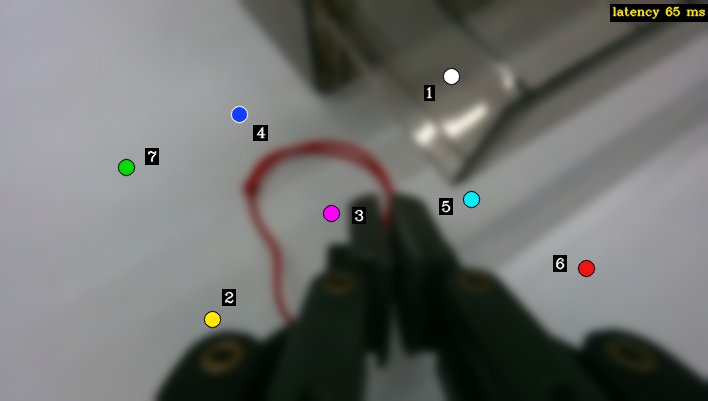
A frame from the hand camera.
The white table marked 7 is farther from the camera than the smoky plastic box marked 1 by five centimetres.
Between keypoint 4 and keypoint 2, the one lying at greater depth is keypoint 4.
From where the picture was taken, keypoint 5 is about twelve centimetres away.
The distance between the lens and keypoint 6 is eleven centimetres.
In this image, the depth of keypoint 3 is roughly twelve centimetres.
